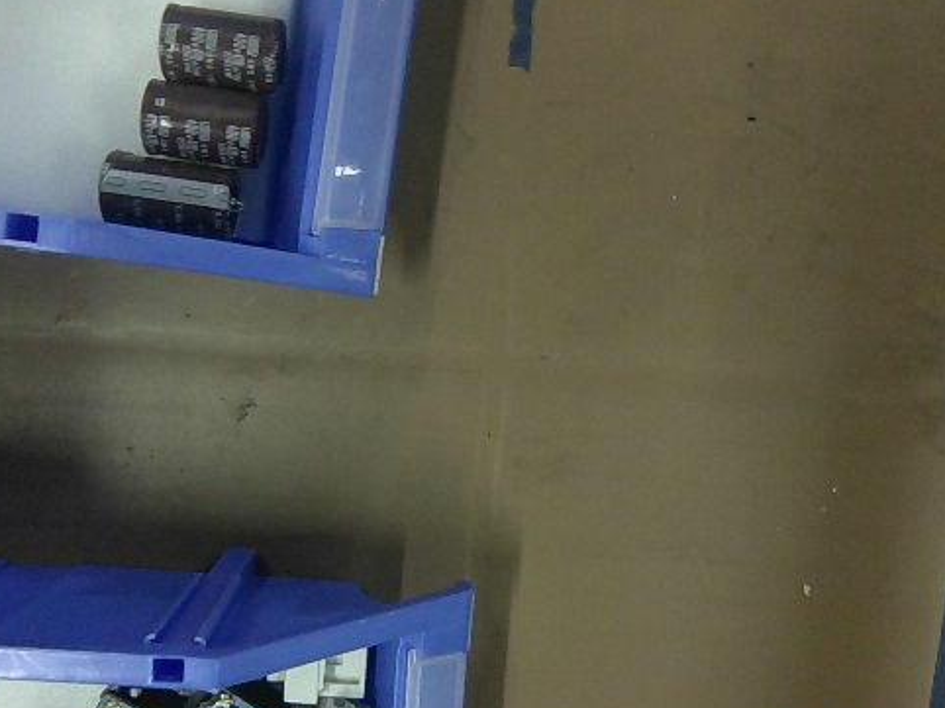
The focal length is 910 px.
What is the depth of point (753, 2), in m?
0.406
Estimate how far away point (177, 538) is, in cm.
43.2
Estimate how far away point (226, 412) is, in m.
0.425
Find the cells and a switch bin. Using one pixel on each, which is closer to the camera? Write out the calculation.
Cells: pixel (193, 122), depth ≈ 36.8 cm
Switch bin: pixel (181, 632), depth ≈ 33.3 cm
Compare the depths: 33.3 < 36.8
Answer: switch bin
